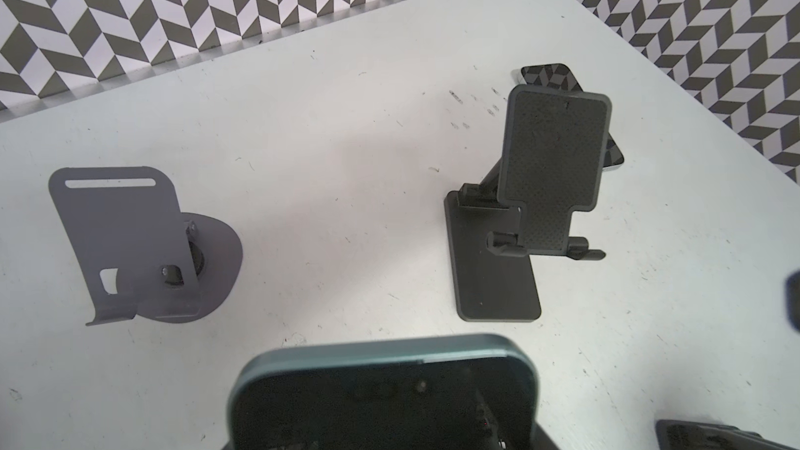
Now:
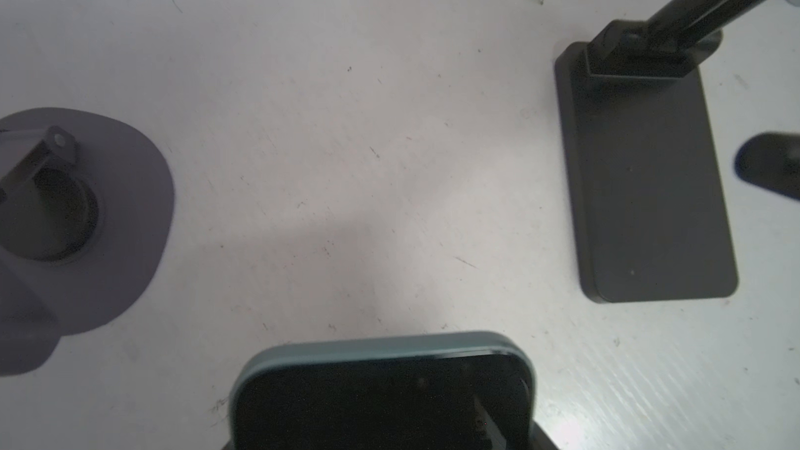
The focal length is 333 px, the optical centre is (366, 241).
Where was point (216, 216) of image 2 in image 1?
[263, 267]
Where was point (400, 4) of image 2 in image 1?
[362, 169]
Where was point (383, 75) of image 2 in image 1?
[353, 202]
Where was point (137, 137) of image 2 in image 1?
[227, 227]
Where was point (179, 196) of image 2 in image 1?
[245, 256]
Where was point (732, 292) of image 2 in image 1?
[538, 317]
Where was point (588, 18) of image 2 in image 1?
[459, 178]
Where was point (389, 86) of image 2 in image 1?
[355, 207]
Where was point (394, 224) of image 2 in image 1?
[355, 275]
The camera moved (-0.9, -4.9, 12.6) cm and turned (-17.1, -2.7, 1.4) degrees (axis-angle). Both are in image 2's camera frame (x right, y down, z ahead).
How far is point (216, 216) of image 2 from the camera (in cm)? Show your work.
In image 1: (263, 267)
Lens distortion: small
Corrected for the turn = (263, 267) rotated by (17.1, 2.7, -1.4) degrees = (278, 169)
Shift in x = 278 - 216 = 62 px
Pixels from centre = 278 - 366 = -88 px
Depth = (focal length · move right - pixels from centre · move ahead) / shift = (333 · (-0.9) - (-88) · 12.6) / 62 = (-299.7 - (-1108.8)) / 62 = 809.1 / 62 = 13.1 cm
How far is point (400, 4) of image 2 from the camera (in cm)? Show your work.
In image 1: (362, 169)
Lens distortion: small, but non-square pixels can throw off triangulation
Depth by eye ≈ 16.1 cm
